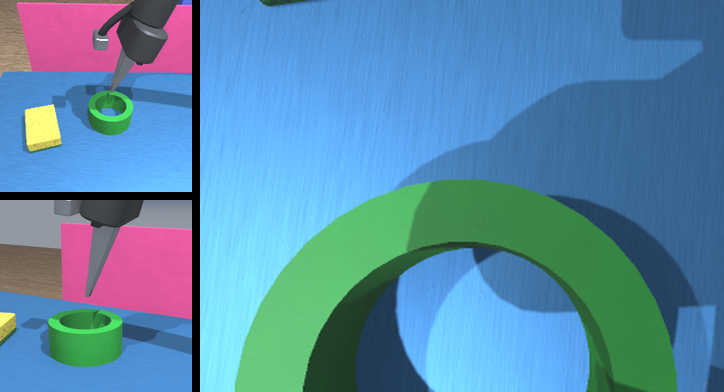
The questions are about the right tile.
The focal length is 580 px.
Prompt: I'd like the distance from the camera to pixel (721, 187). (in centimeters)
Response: 19.1 centimeters

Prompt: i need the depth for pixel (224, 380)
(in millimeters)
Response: 198 millimeters

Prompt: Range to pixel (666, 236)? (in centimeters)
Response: 19.1 centimeters

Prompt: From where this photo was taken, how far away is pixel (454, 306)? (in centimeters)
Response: 19.5 centimeters

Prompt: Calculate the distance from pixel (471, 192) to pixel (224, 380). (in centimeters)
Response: 10.8 centimeters

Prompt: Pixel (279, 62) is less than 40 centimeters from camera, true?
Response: Yes

